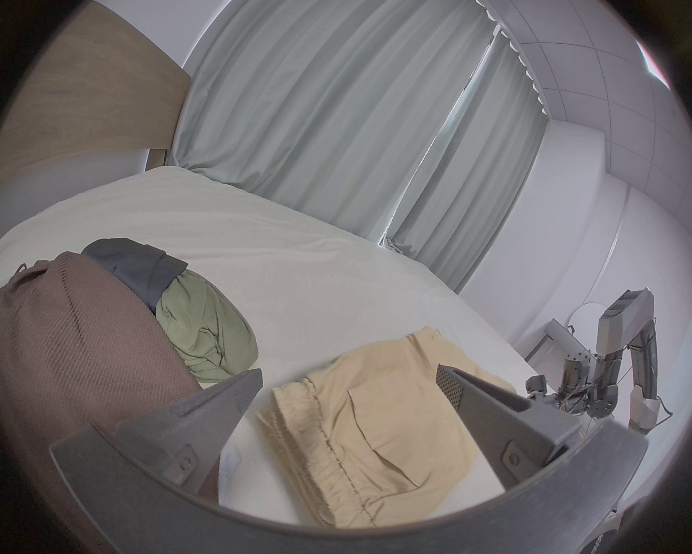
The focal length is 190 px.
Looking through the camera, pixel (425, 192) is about 126.5cm away.
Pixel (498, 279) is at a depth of 166.8cm.
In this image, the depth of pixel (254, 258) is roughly 37.4cm.
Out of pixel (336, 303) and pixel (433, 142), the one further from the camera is pixel (433, 142).
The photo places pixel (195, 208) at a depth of 42.4cm.
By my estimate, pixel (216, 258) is 30.4cm from the camera.
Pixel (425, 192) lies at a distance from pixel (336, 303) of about 127.3cm.
